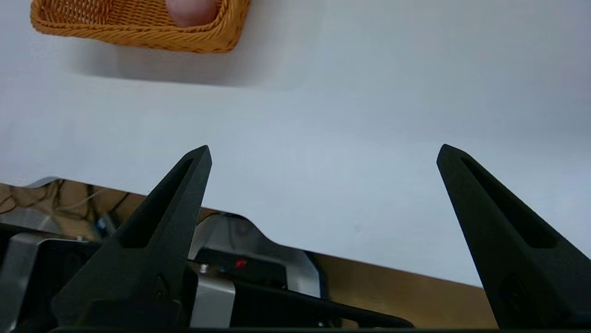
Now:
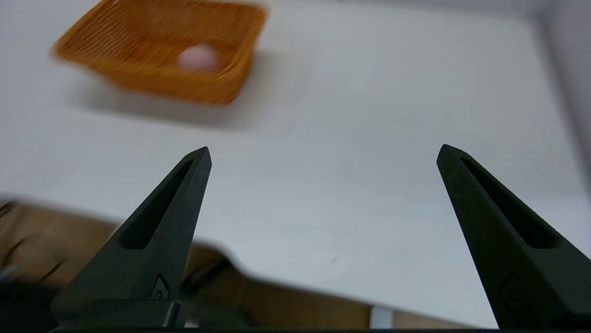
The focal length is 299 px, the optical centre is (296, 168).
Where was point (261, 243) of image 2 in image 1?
[284, 209]
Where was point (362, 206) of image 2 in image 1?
[385, 162]
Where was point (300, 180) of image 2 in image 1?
[318, 136]
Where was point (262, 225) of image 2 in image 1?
[283, 190]
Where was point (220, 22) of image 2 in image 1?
out of view
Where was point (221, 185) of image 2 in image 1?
[238, 149]
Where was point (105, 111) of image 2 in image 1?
[109, 73]
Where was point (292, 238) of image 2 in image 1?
[314, 202]
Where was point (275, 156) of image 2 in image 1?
[289, 110]
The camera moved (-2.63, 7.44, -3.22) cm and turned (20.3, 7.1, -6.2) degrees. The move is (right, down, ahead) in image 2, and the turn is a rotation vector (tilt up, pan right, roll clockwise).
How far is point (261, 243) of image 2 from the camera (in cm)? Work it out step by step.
In image 1: (284, 209)
Lens distortion: small
Without the rotation = (284, 209) rotated by (-20.3, -7.1, 6.2) degrees = (231, 325)
Disparity in y = 325 - 243 = 82 px
Pixels from centre = 325 - 168 = 157 px
Depth = (focal length · move down - pixels from centre · move ahead) / disparity = (299 · 7.44 - 157 · (-3.22)) / 82 = (2224.56 - (-505.54)) / 82 = 2730.1 / 82 = 33.3 cm
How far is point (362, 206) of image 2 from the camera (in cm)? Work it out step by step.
In image 1: (385, 162)
Lens distortion: small
Without the rotation = (385, 162) rotated by (-20.3, -7.1, 6.2) degrees = (344, 279)
Disparity in y = 279 - 206 = 73 px
Pixels from centre = 279 - 168 = 111 px
Depth = (focal length · move down - pixels from centre · move ahead) / disparity = (299 · 7.44 - 111 · (-3.22)) / 73 = (2224.56 - (-357.42)) / 73 = 2581.98 / 73 = 35.4 cm
